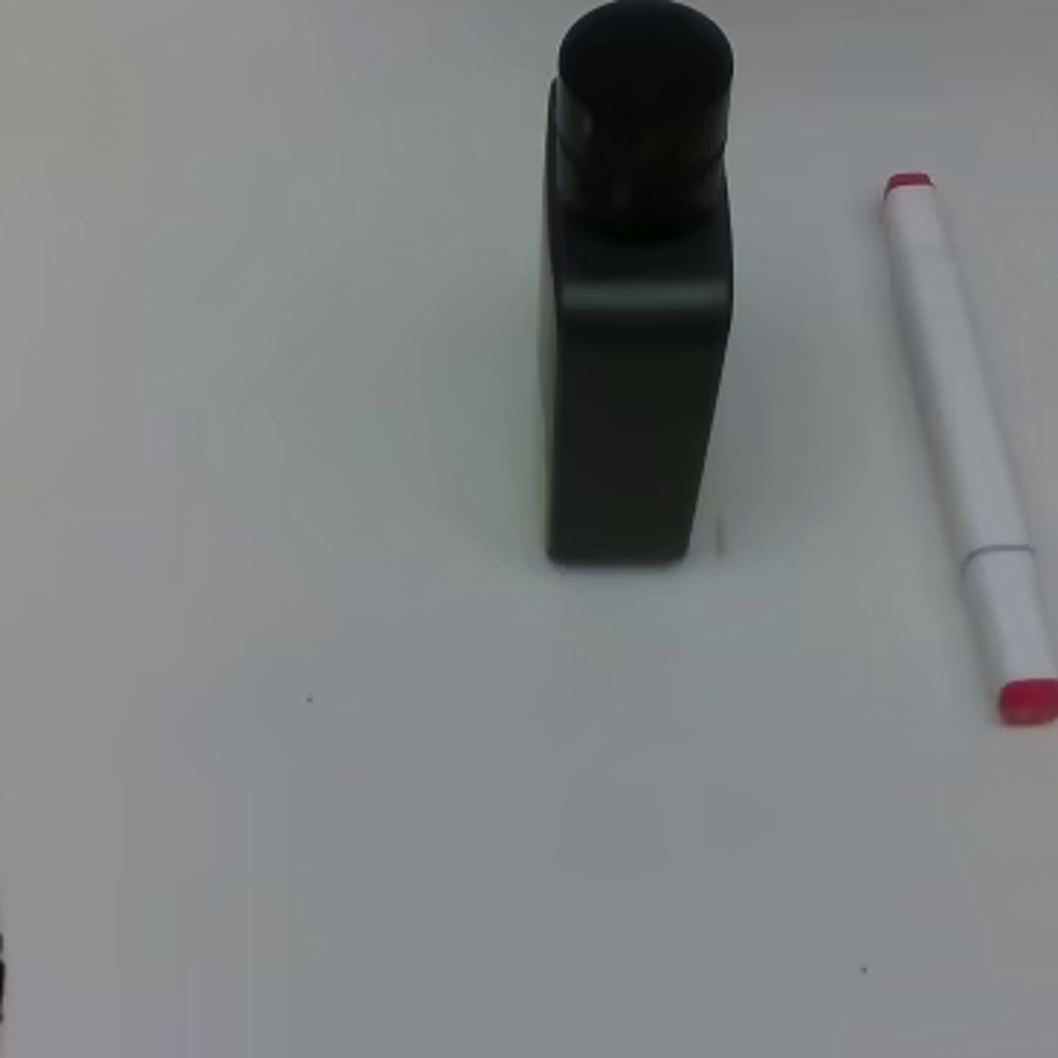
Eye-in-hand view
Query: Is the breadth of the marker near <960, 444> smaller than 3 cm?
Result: yes
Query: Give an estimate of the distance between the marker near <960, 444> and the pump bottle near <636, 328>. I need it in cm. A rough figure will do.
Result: 12
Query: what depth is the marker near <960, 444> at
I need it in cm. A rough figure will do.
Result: 42
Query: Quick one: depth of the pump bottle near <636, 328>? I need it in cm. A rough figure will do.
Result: 33
